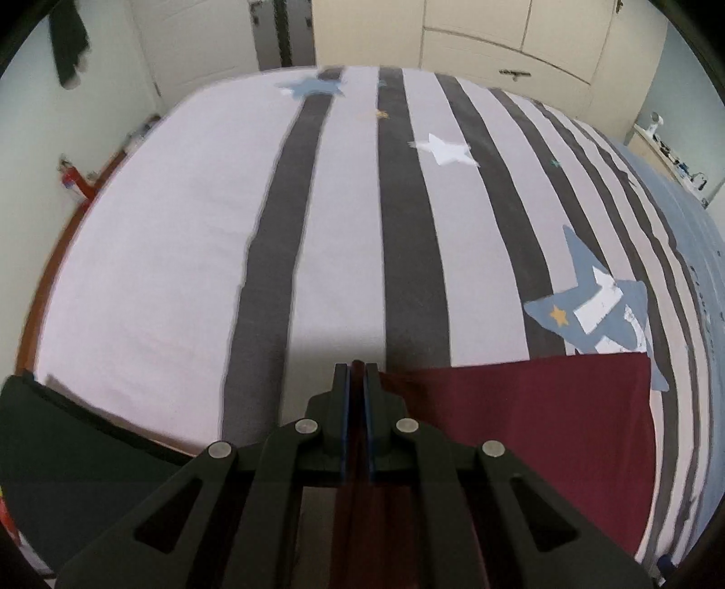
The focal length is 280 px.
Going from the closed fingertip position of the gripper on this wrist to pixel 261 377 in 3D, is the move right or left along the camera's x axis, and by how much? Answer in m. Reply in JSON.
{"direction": "left", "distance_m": 0.053}

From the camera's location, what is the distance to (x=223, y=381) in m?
0.144

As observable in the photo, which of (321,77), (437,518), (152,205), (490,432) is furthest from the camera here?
(321,77)

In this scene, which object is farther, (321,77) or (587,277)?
(321,77)

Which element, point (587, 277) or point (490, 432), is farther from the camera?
point (587, 277)

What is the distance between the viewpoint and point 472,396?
14.0 cm

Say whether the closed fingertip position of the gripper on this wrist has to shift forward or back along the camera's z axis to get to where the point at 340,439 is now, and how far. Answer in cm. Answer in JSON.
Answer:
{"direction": "back", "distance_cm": 5.9}

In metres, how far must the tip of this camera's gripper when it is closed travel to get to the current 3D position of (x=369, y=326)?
0.035

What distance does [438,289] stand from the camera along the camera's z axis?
6.68 inches

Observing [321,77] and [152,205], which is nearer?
[152,205]

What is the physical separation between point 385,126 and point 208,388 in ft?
0.921

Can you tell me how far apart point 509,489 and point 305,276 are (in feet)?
0.507

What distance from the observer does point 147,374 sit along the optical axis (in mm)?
142

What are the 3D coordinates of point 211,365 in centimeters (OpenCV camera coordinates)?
(-8.6, 4.0, 14.8)

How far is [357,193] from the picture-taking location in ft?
0.671

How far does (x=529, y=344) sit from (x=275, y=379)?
0.515 feet

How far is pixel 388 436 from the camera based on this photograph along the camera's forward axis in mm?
74

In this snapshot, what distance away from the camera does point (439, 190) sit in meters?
0.208

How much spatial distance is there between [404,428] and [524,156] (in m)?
0.312

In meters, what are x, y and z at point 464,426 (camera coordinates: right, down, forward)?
(0.059, 0.070, 0.132)

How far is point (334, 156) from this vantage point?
0.225 metres

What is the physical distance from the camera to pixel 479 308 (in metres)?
0.164

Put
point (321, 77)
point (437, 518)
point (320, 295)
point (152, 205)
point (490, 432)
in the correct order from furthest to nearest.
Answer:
point (321, 77) > point (152, 205) > point (320, 295) > point (490, 432) > point (437, 518)

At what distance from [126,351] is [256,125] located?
0.861 ft

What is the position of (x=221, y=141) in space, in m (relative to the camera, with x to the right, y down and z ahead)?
(-0.147, -0.172, 0.246)

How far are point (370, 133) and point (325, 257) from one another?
154 millimetres

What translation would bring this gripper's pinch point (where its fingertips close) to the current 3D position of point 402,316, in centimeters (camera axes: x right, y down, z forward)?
(2.7, -2.4, 3.2)
